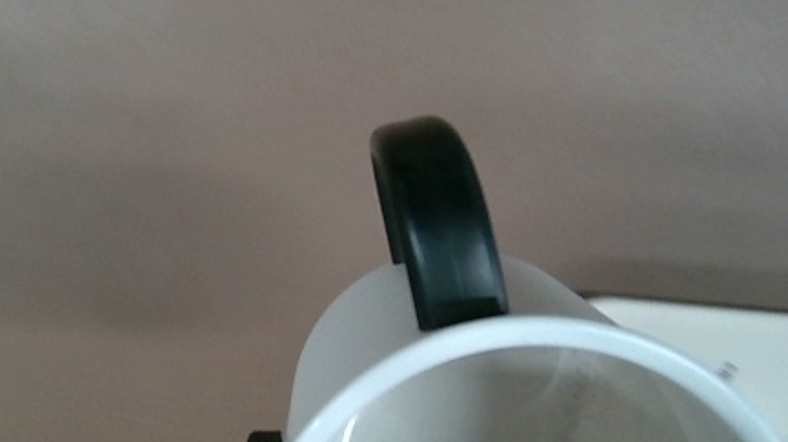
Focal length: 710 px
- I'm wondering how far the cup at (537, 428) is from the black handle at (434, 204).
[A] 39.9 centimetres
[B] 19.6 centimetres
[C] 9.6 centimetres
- C
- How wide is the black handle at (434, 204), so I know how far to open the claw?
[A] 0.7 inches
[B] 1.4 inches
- A
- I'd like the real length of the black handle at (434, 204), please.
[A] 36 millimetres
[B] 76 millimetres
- A
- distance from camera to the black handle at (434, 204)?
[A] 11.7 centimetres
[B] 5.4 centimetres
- A
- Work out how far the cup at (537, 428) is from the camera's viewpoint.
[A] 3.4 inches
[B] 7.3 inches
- B
